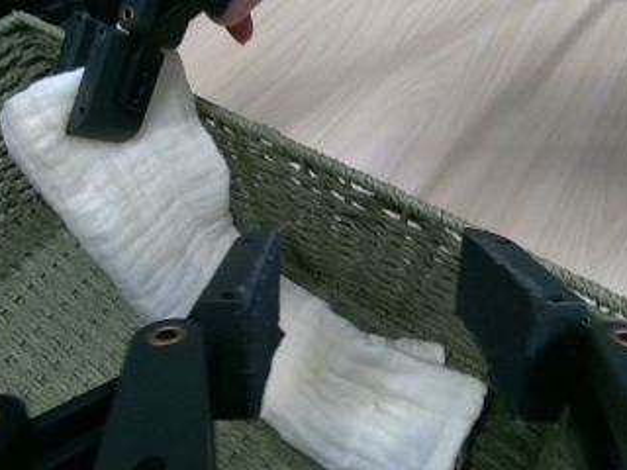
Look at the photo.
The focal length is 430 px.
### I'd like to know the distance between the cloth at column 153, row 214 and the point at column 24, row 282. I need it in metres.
It's about 0.182 metres.

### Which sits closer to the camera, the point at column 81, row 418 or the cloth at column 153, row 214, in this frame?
Looks like the point at column 81, row 418.

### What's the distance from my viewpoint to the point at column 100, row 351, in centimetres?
About 27.4 centimetres.

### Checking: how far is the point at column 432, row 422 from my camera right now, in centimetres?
Maybe 22.0 centimetres.

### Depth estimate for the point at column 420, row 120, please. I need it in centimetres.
I'd estimate 35.8 centimetres.

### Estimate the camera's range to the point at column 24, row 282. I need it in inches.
The point at column 24, row 282 sits about 11.9 inches away.

